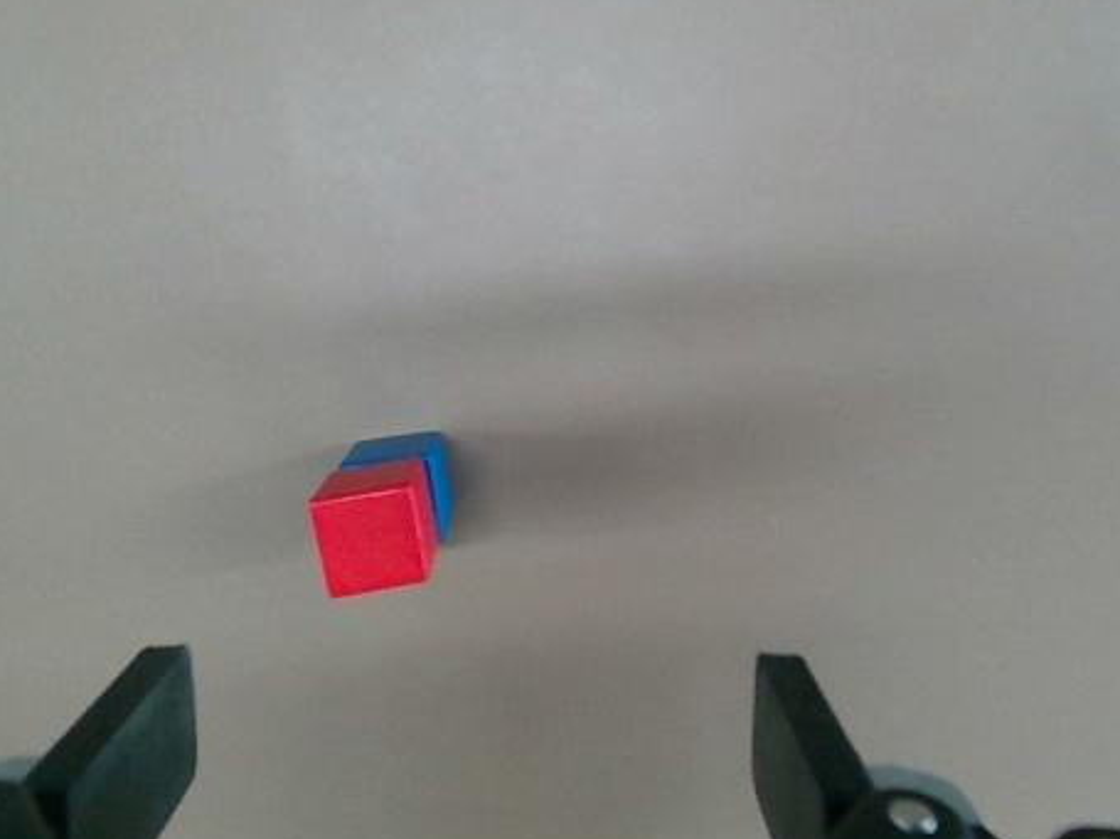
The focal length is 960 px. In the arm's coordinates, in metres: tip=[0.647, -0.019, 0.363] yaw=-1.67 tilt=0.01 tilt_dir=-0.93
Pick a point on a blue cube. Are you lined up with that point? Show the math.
Blue cube: at (404, 446)
Going straight down, the gripper lands at: (517, 359)
Gap right in the picture ~ -0.060 m
Gap up in the picture ~ -0.042 m
Picture right, in the arm's axes = (cos(yaw), sin(yaw)) = (cos(-1.67), sin(-1.67)) = (-0.099, -0.995)
Picture up, in the arm's axes = (-sin(yaw), cos(yaw)) = (0.995, -0.099)
Move = gap right * picture right + gap up * picture up = -0.060 * (-0.099, -0.995) + (-0.042) * (0.995, -0.099) = (-0.036, 0.064) m
Target = tip + move = (0.647, -0.019) + (-0.036, 0.064) = (0.611, 0.045) m
Length of the move = sqrt((-0.036)**2 + 0.064**2) = 0.073 m
Lined up (within 0.02 m)? 0.073 >= 0.02, so no
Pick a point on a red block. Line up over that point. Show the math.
Red block: at (372, 512)
Going straight down, the gripper lands at: (517, 359)
Gap right in the picture ~ -0.065 m
Gap up in the picture ~ -0.056 m
Picture right, in the arm's axes = (cos(yaw), sin(yaw)) = (cos(-1.67), sin(-1.67)) = (-0.099, -0.995)
Picture up, in the arm's axes = (-sin(yaw), cos(yaw)) = (0.995, -0.099)
Move = gap right * picture right + gap up * picture up = -0.065 * (-0.099, -0.995) + (-0.056) * (0.995, -0.099) = (-0.049, 0.070) m
Target = tip + move = (0.647, -0.019) + (-0.049, 0.070) = (0.598, 0.051) m
Length of the move = sqrt((-0.049)**2 + 0.070**2) = 0.085 m
Lined up before the move (within 0.02 m)? 0.085 >= 0.02, so no
